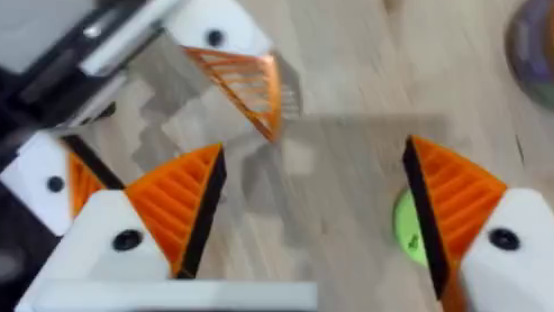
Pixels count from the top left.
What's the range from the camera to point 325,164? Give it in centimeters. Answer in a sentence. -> The z-distance from the camera to point 325,164 is 41.6cm.
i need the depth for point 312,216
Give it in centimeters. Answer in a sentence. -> Point 312,216 lies at roughly 42.3cm from the camera.
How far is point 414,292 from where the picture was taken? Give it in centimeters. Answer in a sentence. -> Measured from the camera, point 414,292 is 42.2cm away.
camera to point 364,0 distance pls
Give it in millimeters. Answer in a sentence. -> Point 364,0 is at a depth of 393mm.
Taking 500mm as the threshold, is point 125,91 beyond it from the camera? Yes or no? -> No
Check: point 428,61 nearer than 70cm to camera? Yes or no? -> Yes
